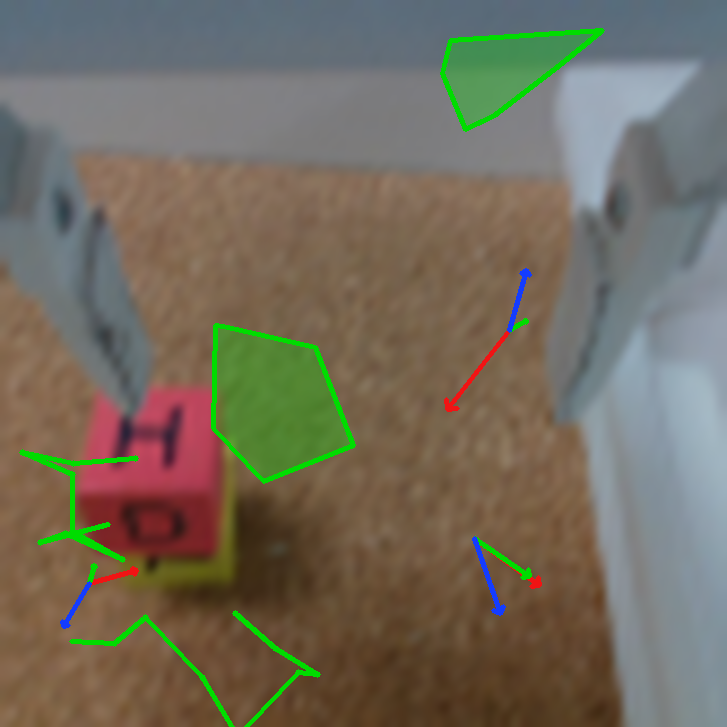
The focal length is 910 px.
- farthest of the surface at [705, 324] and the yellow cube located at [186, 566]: The surface at [705, 324].
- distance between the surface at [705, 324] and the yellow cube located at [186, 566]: 9.0 inches.
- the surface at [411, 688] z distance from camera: 10.9 inches.
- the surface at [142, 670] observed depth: 10.8 inches.
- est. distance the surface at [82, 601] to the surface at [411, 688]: 4.2 inches.
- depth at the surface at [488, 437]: 13.3 inches.
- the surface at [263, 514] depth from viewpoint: 12.2 inches.
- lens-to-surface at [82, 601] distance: 11.3 inches.
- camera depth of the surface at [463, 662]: 11.1 inches.
